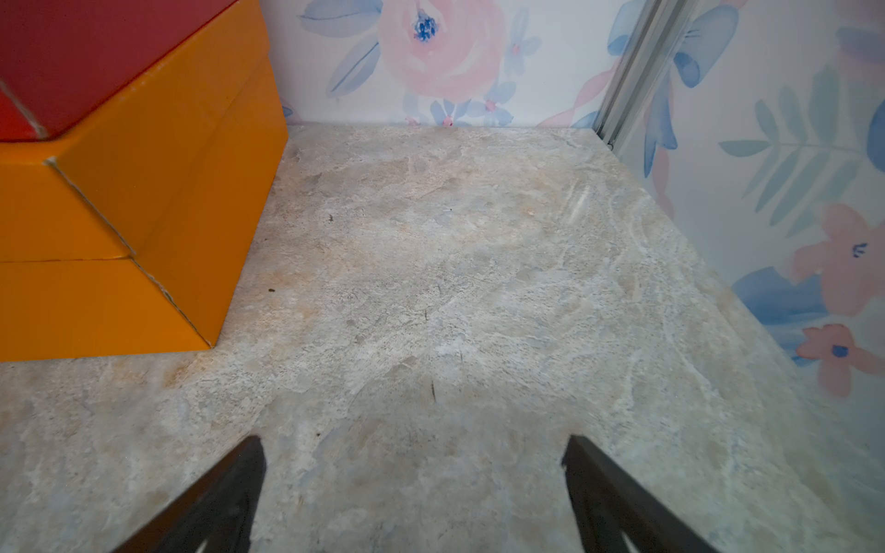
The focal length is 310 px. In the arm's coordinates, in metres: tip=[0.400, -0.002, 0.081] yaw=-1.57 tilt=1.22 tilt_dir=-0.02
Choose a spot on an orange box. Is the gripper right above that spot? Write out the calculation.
Orange box: at (133, 202)
Going straight down, the gripper lands at: (418, 499)
Gap right in the picture ≈ -0.122 m
Gap up in the picture ≈ 0.079 m
Picture right, in the arm's axes = (cos(yaw), sin(yaw)) = (cos(-1.57), sin(-1.57)) = (0.001, -1.000)
Picture up, in the arm's axes = (-sin(yaw), cos(yaw)) = (1.000, 0.001)
Move = gap right × picture right + gap up × picture up = -0.122 × (0.001, -1.000) + 0.079 × (1.000, 0.001) = (0.079, 0.122) m
Goal = tip + move = (0.400, -0.002) + (0.079, 0.122) = (0.479, 0.120) m
Length of the move = √(0.079² + 0.122²) = 0.145 m
Lined up (within 0.02 m)? 0.145 ≥ 0.02, so no
